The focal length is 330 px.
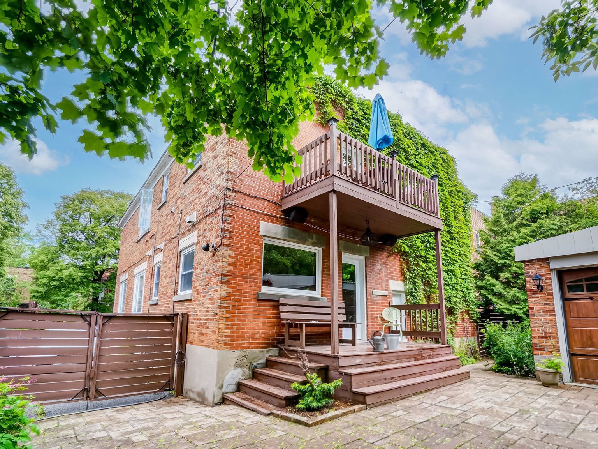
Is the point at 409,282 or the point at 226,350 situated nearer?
the point at 226,350

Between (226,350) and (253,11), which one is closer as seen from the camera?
(253,11)

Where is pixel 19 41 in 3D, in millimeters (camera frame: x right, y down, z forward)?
(-1848, -1210, 2231)

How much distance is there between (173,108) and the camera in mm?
3927

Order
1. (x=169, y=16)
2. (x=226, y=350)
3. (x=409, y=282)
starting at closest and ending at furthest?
(x=169, y=16)
(x=226, y=350)
(x=409, y=282)

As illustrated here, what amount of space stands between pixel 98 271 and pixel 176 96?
21.8m

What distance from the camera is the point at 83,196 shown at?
23572 millimetres

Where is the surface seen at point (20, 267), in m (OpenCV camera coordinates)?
(-25.59, 3.99, 30.98)

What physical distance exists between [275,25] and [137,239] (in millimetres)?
11612

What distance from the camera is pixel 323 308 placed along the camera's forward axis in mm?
6576

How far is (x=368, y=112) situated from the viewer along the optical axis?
979 cm

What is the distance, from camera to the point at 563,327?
21.5 feet

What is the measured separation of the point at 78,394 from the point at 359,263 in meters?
6.28

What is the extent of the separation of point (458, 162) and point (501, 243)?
339 cm

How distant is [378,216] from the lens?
728 centimetres

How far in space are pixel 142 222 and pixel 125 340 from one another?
649 cm

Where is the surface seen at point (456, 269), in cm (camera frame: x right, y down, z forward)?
(517, 149, 1054)

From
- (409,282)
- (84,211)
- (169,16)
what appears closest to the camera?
(169,16)

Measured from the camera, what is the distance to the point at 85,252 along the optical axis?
2080 centimetres

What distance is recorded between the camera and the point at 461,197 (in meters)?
11.9

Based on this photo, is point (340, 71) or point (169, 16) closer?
point (169, 16)

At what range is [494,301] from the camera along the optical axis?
426 inches

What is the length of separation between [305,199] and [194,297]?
3.06 meters
